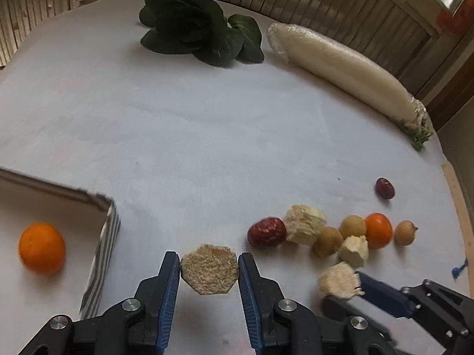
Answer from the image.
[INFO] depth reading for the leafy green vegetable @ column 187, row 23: 0.239m.
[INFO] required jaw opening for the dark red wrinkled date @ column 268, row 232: 0.019m.
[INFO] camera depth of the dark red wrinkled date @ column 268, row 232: 0.158m.
